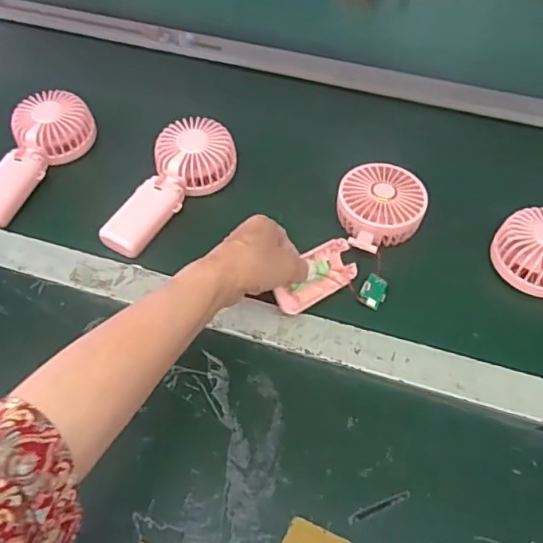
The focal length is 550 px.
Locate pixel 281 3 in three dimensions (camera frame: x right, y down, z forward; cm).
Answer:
(1.7, -49.5, 98.7)

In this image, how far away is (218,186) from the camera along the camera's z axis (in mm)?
599

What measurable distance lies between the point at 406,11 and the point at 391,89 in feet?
0.794

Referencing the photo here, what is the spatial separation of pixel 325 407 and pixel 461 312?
169 mm

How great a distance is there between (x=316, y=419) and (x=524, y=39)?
0.777 m

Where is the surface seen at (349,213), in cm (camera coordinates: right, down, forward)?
(7.8, -5.9, 54.2)

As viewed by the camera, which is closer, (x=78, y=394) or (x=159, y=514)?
(x=78, y=394)

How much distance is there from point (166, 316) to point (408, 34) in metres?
0.804

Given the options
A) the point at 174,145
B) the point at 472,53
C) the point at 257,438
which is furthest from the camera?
the point at 472,53

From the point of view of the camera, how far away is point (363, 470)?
428mm

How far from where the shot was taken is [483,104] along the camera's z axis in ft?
2.473

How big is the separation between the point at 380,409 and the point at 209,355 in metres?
0.152

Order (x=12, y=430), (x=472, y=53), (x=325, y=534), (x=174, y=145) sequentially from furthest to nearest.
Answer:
(x=472, y=53), (x=174, y=145), (x=325, y=534), (x=12, y=430)

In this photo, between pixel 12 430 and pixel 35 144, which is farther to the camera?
pixel 35 144

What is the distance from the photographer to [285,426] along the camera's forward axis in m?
0.447

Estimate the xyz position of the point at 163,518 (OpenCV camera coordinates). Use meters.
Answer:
(-0.079, 0.180, 0.405)

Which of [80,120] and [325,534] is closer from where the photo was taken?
[325,534]

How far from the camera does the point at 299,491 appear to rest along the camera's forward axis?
41.7cm

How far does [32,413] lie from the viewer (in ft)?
0.915

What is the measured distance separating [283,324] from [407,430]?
0.448 ft

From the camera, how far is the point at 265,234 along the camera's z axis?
1.423 ft

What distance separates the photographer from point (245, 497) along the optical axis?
41.4cm

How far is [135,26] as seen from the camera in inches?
30.61
